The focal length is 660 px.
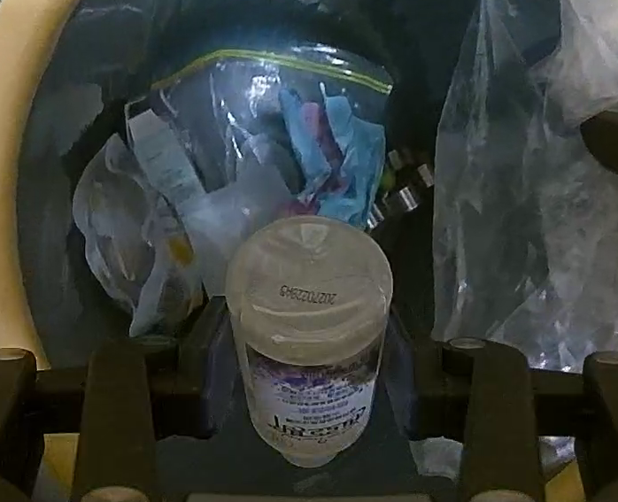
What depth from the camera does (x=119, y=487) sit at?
6.8 cm

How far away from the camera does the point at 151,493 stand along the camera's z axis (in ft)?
0.22

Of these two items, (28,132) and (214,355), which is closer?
(214,355)

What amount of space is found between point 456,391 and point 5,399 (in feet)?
0.22

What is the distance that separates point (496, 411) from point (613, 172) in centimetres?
10.6

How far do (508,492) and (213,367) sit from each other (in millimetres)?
60

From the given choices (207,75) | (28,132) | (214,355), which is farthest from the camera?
(207,75)

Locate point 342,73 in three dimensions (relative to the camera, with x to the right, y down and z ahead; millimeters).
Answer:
(22, -118, 429)

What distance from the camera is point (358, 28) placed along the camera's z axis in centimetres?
40.4

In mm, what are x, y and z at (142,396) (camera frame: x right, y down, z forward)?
(-23, 21, 90)

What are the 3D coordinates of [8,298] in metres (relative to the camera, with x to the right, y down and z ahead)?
(-0.083, 0.015, 0.170)

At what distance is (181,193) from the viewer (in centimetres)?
39.0

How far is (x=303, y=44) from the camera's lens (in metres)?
0.42

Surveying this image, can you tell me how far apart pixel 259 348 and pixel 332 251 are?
26 millimetres

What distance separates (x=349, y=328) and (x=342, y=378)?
12mm

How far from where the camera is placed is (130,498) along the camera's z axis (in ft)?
0.22

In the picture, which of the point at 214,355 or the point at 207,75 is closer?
the point at 214,355

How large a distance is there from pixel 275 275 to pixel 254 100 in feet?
1.00

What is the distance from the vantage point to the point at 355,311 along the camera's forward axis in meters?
0.13

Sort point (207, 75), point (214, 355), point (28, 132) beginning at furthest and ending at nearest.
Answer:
point (207, 75) → point (28, 132) → point (214, 355)

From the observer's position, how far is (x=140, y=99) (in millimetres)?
402

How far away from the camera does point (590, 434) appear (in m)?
0.09
